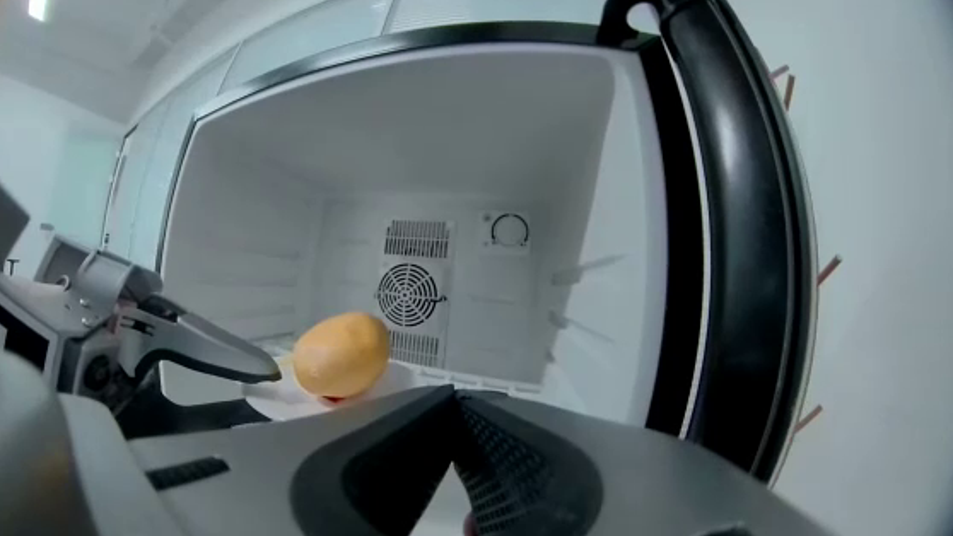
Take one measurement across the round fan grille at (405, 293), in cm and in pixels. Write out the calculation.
Real size ≈ 8.2 cm
Opposite edges: (384, 272), (429, 317)
Apparent size = √((429 - 384)² + (317 - 272)²) = 64 px
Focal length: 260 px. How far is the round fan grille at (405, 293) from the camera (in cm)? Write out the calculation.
Depth = focal length × real size / apparent size = 260 × 8.2 / 64 = 33.3 cm
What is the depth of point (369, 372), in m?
0.169
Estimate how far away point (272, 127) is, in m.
0.182
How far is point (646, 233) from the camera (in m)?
0.091
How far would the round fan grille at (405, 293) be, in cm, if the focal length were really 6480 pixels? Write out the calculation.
Depth = focal length × real size / apparent size = 6480 × 8.2 / 64 = 830.2 cm
